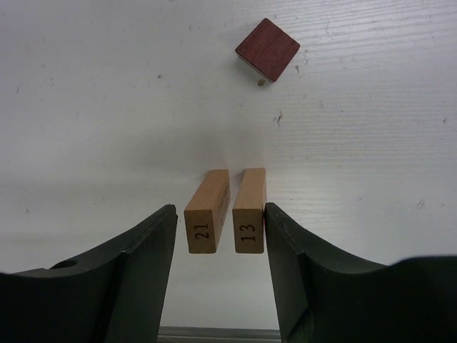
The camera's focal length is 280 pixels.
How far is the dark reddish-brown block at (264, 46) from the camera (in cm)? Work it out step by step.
Real size ≈ 2.9 cm
Edges: (249, 34), (287, 64)
Apparent size = √((287 - 249)² + (64 - 34)²) = 48 px
Depth = focal length × real size / apparent size = 280 × 2.9 / 48 = 16.9 cm
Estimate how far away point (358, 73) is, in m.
0.181
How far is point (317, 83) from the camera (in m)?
0.186
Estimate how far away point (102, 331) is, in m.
0.066
